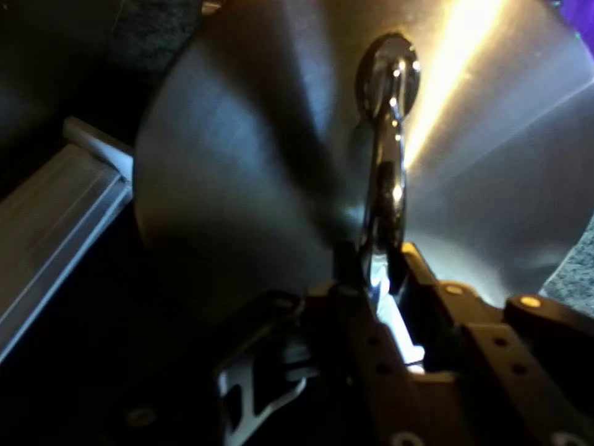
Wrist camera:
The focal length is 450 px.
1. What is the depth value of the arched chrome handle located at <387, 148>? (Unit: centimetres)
Approximately 14.8 cm.
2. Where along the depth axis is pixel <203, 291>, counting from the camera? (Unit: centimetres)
I'd estimate 18.2 cm.
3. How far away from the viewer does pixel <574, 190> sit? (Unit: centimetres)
That's 17.3 cm.
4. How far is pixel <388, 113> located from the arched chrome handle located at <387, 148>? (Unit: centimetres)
The distance is about 1.1 cm.
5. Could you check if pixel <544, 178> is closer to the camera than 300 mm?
Yes
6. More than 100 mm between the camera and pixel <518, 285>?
Yes
